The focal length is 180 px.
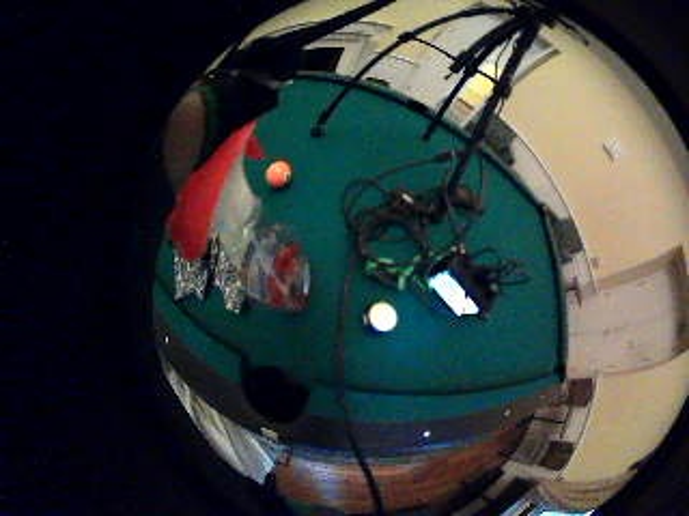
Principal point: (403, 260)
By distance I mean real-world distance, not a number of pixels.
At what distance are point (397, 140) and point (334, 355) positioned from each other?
0.616 m

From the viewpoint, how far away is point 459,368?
336 millimetres

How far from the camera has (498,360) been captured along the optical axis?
1.269 feet

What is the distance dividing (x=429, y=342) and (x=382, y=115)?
0.786m

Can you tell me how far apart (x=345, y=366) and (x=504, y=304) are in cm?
45.5

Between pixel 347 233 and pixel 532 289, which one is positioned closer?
pixel 347 233

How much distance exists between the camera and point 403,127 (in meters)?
0.552

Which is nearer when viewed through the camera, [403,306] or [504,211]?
[403,306]

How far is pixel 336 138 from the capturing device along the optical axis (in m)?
0.399

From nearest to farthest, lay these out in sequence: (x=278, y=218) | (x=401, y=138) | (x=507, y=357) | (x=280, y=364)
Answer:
(x=280, y=364), (x=278, y=218), (x=507, y=357), (x=401, y=138)

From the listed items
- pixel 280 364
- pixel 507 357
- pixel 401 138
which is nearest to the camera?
pixel 280 364

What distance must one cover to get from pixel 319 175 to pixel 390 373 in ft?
1.438

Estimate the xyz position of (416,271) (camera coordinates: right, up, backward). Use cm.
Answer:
(2.6, -2.4, -36.2)

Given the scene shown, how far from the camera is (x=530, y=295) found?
1.793ft

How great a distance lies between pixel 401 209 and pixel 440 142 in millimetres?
477

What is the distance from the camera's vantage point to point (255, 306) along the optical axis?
0.716 feet

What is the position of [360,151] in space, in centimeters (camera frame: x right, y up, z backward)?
(-11.8, 29.7, -41.4)

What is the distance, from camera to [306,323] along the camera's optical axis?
251mm

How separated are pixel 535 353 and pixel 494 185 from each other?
28.58 inches

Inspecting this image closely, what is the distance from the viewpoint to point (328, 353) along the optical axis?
250mm

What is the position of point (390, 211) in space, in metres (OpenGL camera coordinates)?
(-0.028, 0.104, -0.369)

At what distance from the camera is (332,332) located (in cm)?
26.6

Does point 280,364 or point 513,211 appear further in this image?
point 513,211
